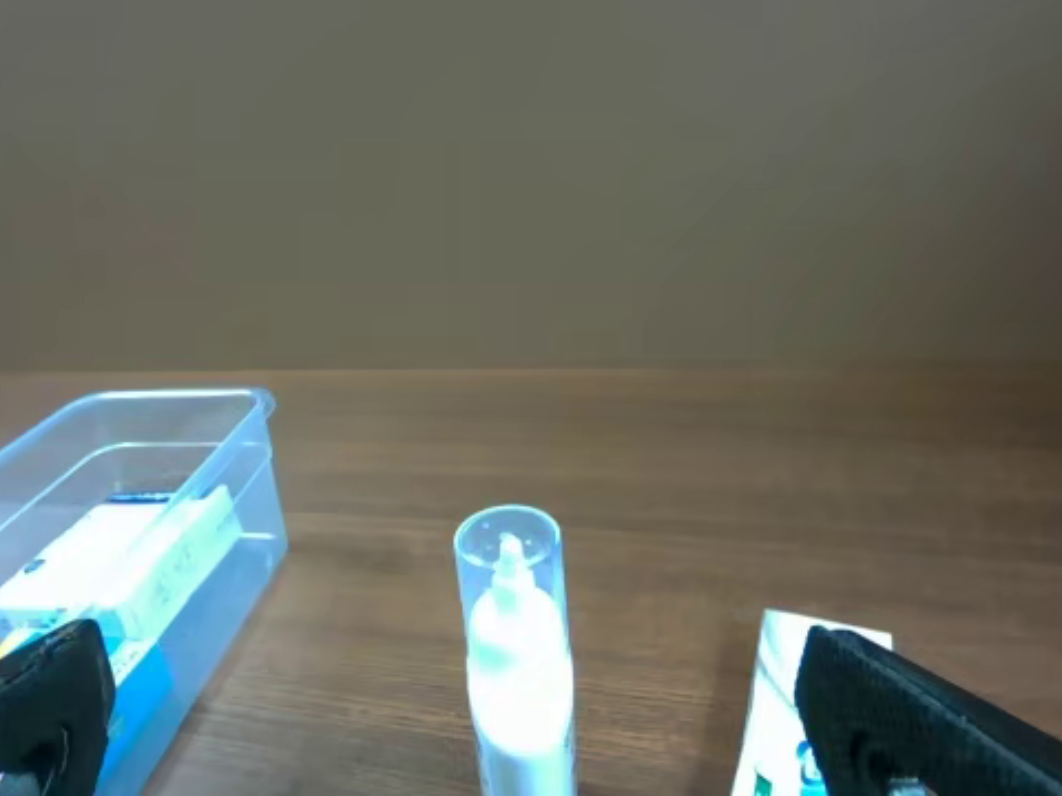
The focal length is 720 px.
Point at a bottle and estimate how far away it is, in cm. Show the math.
Position in the image: (507, 538)
Opposite edges: (467, 656), (568, 648)
Apparent size = √((568 - 467)² + (656 - 648)²) = 101 px
Physical size ≈ 2.9 cm
Depth = focal length · physical size / apparent size = 720 · 2.9 / 101 = 20.7 cm
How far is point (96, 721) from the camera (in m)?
0.090
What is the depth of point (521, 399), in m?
0.574
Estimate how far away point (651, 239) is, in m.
0.552
